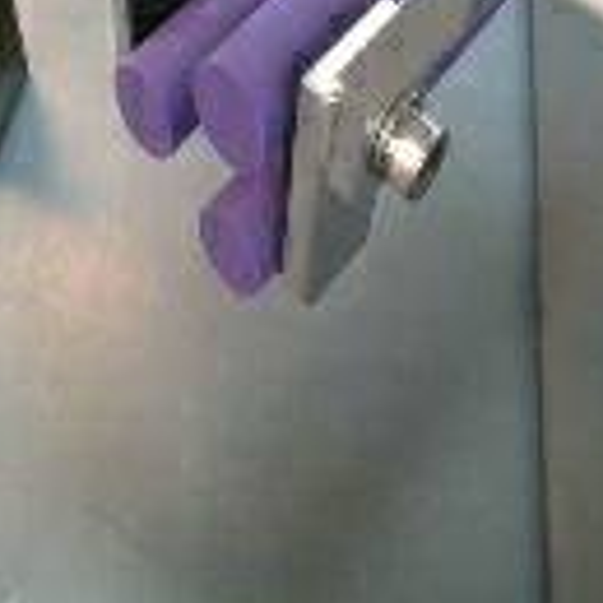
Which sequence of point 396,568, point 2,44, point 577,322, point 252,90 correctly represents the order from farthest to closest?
point 2,44 > point 577,322 > point 396,568 > point 252,90

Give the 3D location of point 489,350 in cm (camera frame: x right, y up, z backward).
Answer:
(6.1, -1.2, -25.0)

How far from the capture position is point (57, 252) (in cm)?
25.7

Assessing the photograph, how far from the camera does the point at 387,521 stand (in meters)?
0.221

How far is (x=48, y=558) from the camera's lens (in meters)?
0.207

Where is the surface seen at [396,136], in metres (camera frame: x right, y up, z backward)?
(0.013, 0.018, -0.107)

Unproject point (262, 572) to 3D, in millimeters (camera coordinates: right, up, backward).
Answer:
(-12, -59, -210)

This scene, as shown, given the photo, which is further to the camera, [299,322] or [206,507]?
[299,322]

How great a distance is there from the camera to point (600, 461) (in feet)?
0.696

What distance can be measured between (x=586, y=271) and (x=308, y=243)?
146mm

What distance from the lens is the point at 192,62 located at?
0.136 meters

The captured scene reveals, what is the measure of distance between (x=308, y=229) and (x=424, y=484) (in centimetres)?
12.0

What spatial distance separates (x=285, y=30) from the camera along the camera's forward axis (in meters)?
0.126

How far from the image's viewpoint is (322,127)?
110 mm

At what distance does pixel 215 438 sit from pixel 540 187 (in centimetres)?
13.7

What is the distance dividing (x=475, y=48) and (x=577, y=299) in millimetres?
112

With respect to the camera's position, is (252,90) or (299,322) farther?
(299,322)

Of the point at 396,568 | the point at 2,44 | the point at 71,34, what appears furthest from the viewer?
the point at 71,34

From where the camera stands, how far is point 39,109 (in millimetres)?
289

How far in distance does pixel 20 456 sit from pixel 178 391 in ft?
0.173

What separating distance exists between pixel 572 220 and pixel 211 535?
0.144 m

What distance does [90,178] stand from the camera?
0.899ft

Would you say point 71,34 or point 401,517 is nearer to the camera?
point 401,517
